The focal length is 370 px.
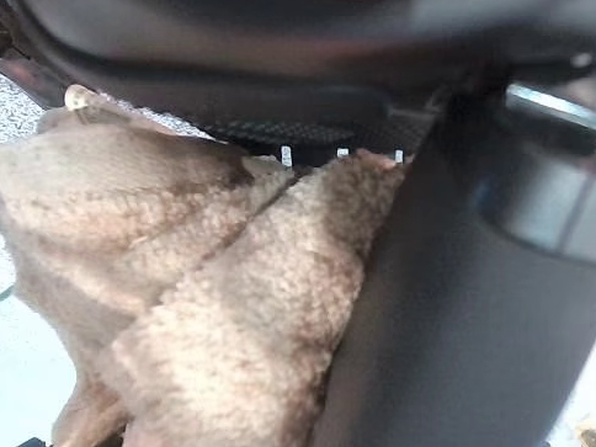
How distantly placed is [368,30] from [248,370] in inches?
2.43

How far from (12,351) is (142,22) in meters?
0.989

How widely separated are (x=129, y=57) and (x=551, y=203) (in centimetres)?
6.1

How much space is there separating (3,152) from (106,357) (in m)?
0.046

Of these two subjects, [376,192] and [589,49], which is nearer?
[589,49]

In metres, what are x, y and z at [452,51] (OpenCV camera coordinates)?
(0.021, -0.023, 0.051)

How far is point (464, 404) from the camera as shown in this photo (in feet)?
0.184

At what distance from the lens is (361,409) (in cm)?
6.6

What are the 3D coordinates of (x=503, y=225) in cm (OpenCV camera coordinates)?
(2.8, 0.0, 4.8)

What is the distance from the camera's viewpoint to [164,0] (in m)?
0.049

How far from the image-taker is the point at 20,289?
8.5 centimetres

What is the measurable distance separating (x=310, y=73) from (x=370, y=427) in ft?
0.198

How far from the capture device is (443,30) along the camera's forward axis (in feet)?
0.160

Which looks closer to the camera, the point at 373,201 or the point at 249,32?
the point at 249,32

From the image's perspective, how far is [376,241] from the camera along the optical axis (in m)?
0.068

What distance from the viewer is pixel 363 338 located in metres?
0.067

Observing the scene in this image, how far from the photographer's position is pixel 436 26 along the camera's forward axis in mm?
48

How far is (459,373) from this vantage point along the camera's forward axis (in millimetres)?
56

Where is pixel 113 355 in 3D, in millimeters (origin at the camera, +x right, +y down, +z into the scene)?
(-35, 25, 73)

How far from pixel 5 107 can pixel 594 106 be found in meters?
0.678
